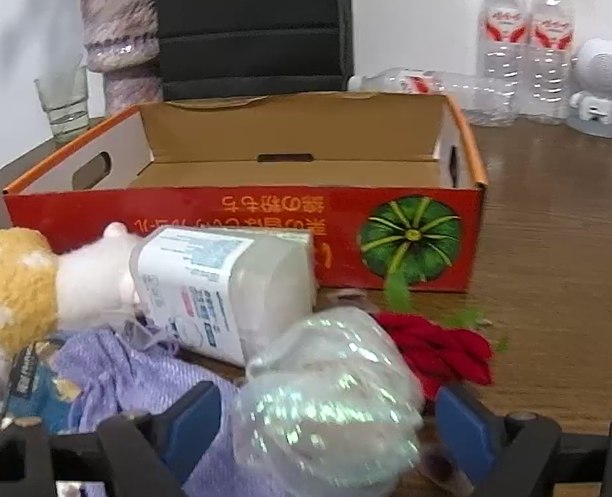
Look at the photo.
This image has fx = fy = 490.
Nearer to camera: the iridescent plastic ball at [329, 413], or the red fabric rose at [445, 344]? The iridescent plastic ball
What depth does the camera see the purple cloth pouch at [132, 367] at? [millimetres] About 218 millimetres
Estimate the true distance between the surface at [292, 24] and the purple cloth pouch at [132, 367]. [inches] About 19.8 inches
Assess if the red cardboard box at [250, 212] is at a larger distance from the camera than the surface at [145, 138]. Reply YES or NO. NO
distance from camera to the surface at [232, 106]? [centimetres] About 49.3 centimetres
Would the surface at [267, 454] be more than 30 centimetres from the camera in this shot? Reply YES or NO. NO
